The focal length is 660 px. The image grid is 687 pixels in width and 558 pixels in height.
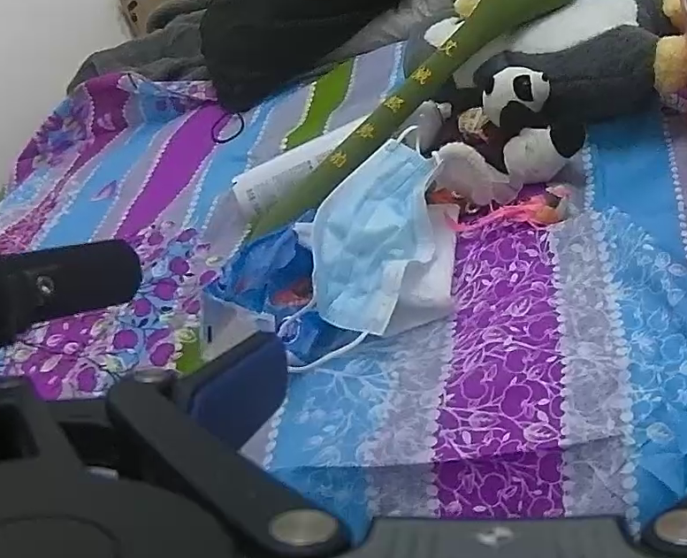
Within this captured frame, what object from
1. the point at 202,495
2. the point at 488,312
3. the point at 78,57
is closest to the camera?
the point at 202,495

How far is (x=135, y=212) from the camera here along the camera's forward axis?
79.0 centimetres

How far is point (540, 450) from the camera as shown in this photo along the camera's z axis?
0.362 metres

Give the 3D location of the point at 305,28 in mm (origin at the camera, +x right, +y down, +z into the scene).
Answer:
(-60, -331, 839)

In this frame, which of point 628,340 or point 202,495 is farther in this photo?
point 628,340

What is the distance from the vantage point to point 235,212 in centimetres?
69.1

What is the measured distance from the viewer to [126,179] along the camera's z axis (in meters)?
0.860

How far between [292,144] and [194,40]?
50.2 cm

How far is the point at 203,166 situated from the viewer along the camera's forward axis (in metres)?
0.813

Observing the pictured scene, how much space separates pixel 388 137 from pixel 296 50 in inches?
12.62

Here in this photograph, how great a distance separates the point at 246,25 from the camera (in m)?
0.855

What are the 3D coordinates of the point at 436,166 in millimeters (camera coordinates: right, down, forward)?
(72, -88, 503)

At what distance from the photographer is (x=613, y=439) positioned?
0.351 metres

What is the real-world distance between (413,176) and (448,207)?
0.044 metres

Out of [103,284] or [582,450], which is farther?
[582,450]

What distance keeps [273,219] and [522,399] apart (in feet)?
1.034

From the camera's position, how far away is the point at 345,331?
48.6 centimetres

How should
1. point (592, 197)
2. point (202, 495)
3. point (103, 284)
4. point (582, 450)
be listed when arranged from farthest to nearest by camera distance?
point (592, 197)
point (582, 450)
point (103, 284)
point (202, 495)

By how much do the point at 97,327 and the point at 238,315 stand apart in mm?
221

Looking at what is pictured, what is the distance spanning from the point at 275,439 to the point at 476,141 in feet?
1.156

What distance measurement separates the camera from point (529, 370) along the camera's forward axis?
40.4 centimetres

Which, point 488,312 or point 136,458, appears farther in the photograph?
point 488,312

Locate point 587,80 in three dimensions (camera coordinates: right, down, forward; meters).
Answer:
(0.209, -0.172, 0.522)
